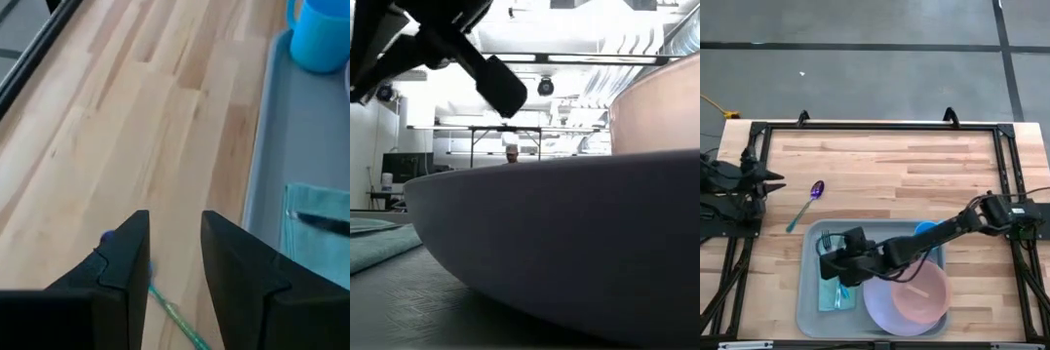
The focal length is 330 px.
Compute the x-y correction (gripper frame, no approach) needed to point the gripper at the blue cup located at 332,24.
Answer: right 0.212 metres and up 0.089 metres
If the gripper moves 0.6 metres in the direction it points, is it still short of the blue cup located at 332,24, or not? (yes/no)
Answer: no
